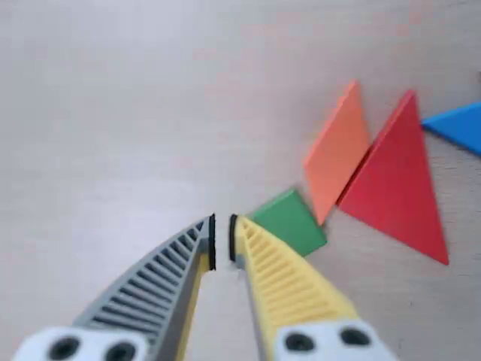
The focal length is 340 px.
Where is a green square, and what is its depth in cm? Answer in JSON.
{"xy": [289, 225], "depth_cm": 18.1}
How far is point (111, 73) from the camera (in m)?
0.178
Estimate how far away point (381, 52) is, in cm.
16.4
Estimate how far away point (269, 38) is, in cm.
16.7
